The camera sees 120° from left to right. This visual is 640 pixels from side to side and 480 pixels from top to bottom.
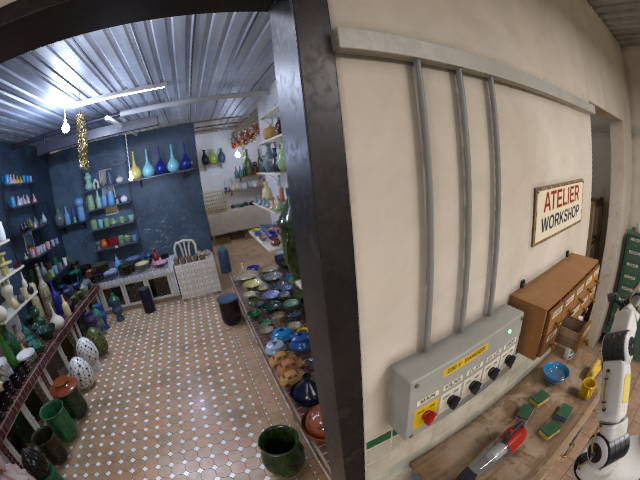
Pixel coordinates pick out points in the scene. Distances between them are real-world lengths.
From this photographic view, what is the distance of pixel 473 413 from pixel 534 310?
58.5 centimetres

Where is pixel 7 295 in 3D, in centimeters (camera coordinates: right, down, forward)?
(-345.4, 61.3, 206.5)

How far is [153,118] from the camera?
3.614 m

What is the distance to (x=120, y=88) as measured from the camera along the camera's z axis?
2591mm

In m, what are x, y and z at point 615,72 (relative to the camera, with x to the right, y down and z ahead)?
(2.494, -1.414, 1.417)

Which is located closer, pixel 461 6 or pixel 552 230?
pixel 461 6

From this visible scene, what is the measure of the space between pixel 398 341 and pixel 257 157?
8756 millimetres

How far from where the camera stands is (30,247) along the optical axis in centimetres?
317.4

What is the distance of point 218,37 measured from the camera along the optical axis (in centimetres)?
205.2

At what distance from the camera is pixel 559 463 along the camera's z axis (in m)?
1.249

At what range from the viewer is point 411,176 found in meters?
0.673

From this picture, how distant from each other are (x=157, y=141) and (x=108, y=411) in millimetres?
4479

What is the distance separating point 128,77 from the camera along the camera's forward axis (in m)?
2.363

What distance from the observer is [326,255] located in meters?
0.619

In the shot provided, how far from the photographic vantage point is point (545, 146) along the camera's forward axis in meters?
0.926

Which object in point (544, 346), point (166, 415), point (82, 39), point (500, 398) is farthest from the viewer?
point (166, 415)

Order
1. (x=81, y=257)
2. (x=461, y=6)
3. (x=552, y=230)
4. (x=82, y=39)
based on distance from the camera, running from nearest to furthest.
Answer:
(x=461, y=6) → (x=552, y=230) → (x=82, y=39) → (x=81, y=257)

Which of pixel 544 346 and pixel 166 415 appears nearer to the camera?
pixel 544 346

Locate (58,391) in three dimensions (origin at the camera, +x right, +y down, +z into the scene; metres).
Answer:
(-2.484, 1.439, 1.888)

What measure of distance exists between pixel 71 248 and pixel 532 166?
6.638m

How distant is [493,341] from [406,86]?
783mm

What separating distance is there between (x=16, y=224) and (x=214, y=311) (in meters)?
3.409

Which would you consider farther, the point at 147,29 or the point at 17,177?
the point at 17,177
